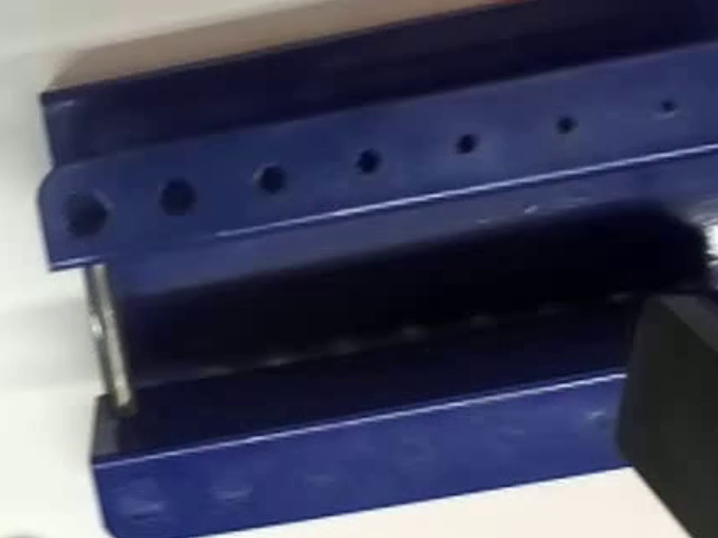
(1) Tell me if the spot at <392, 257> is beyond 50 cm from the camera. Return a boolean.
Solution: False
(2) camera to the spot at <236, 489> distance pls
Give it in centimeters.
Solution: The depth is 36.3 cm.
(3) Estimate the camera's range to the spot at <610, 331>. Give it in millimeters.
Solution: It's 390 mm away.
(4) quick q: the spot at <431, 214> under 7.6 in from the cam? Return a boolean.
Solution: False
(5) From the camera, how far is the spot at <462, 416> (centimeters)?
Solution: 36.6 cm.
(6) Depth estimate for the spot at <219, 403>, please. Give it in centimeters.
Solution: Estimated at 37.6 cm.
